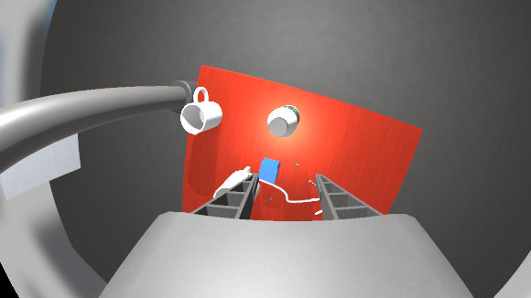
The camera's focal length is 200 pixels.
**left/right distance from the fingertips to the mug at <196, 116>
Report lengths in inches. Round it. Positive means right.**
-9

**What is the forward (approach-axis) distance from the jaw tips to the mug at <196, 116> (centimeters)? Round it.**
33

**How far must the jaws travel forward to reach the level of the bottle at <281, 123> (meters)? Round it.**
0.17

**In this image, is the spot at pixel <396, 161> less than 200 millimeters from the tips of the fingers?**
No.

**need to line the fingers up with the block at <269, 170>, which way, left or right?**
left

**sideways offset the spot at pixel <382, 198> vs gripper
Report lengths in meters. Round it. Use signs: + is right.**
0.25

